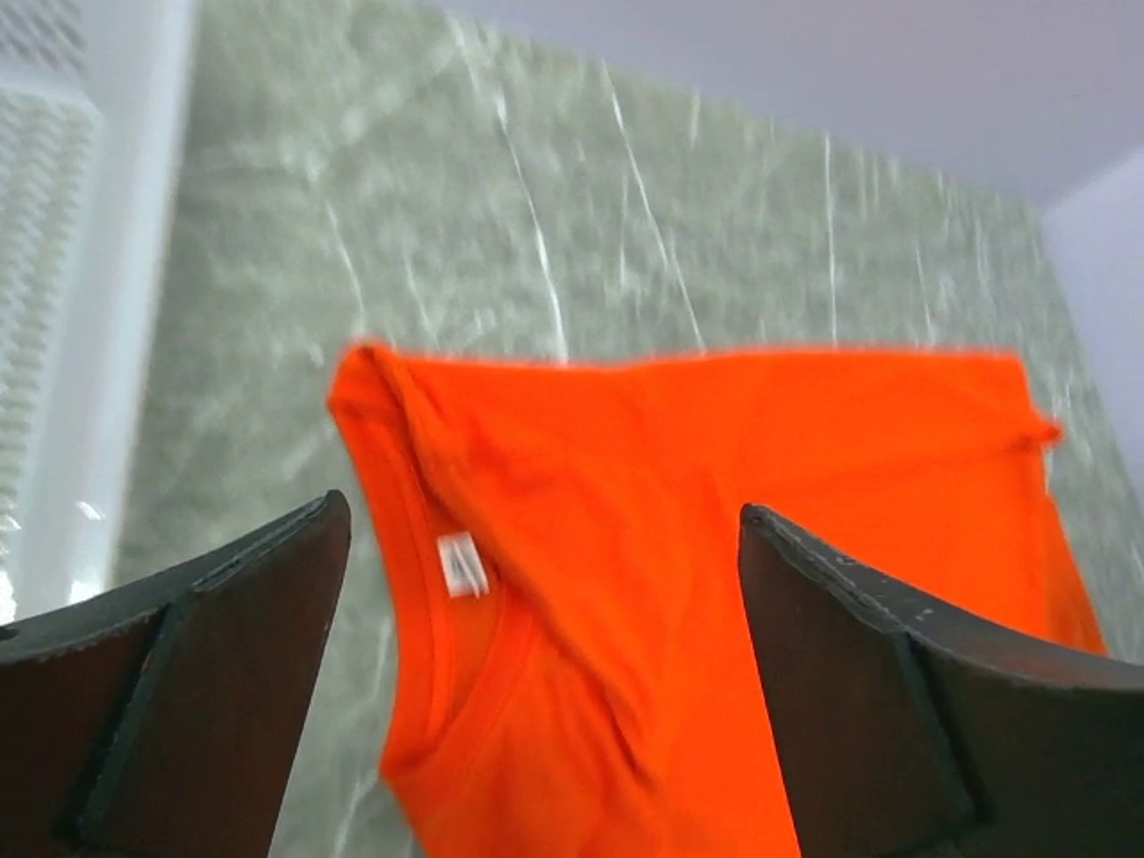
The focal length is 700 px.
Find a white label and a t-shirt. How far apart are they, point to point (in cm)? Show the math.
White label: pixel (467, 580), depth ~ 35.1 cm
T-shirt: pixel (581, 710), depth ~ 35.2 cm
Offset in the image plane ~ 8.8 cm
Depth offset = 35.2 - 35.1 = 0.1 cm
Total distance = sqrt(offset in the image plane**2 + depth offset**2) = sqrt(8.8**2 + 0.1**2) = 8.8 cm
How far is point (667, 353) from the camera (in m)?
0.474
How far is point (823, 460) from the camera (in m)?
0.496
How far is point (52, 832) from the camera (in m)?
0.070
